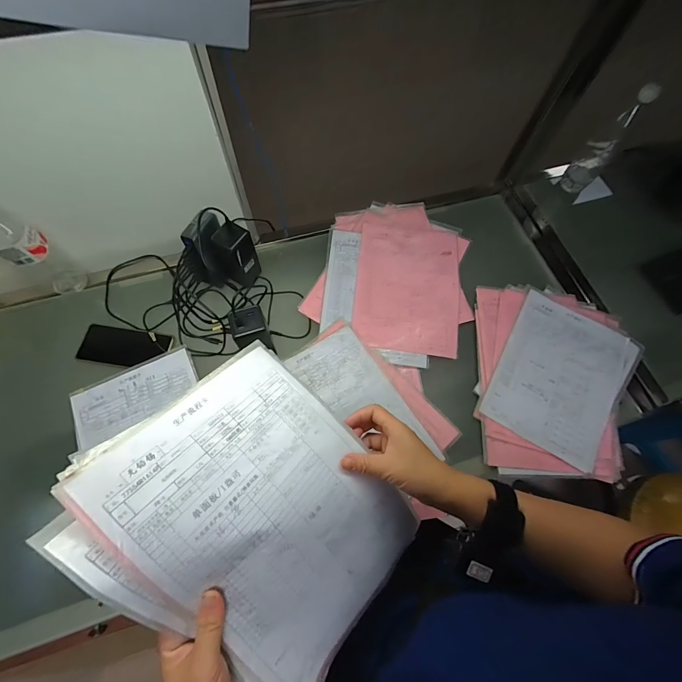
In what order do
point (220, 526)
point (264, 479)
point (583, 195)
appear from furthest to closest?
point (583, 195), point (264, 479), point (220, 526)

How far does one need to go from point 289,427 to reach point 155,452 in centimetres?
12.6

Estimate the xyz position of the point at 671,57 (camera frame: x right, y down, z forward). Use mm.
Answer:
(523, -448, 524)

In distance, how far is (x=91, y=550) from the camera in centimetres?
25.9

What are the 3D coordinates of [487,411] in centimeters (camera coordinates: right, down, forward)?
(26.8, 13.0, 60.6)

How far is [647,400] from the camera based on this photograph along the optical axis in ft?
2.126

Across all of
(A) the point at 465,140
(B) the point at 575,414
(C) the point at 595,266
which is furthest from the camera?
(C) the point at 595,266

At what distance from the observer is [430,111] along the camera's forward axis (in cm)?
83.4

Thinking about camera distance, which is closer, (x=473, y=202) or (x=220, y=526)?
(x=220, y=526)

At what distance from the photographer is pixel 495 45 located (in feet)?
2.213

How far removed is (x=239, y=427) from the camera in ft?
1.098

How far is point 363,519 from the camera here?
0.363 metres

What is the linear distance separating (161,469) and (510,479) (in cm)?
54.8

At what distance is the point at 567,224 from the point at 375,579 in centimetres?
150.5

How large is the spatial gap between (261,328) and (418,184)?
0.684 metres

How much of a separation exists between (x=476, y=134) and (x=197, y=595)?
962 mm

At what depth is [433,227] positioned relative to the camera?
0.766 meters

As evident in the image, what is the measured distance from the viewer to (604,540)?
11.91 inches

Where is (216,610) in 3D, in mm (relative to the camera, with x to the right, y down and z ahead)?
(-104, 226, 278)

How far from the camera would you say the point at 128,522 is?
0.260m

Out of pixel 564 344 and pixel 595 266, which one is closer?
pixel 564 344

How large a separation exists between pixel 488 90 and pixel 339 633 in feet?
3.206
